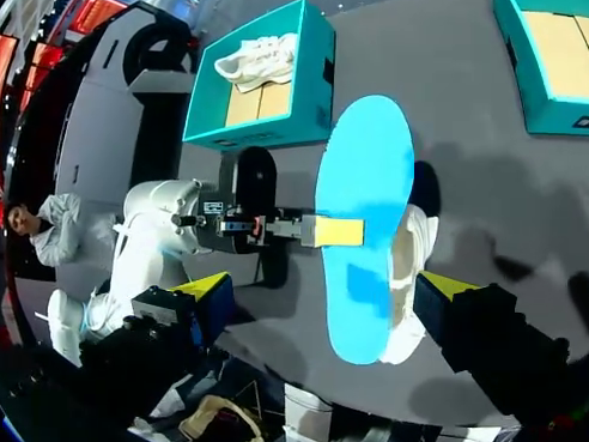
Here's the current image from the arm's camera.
true distance point (285, 17) to point (260, 285): 65 centimeters
camera range to point (310, 250): 54 centimeters
point (260, 285) distance from viewpoint: 63 centimeters
point (269, 352) / point (147, 62) distance: 282 centimeters
line length point (252, 218) to point (126, 182): 251 centimeters
point (285, 17) camera distance: 45 centimeters
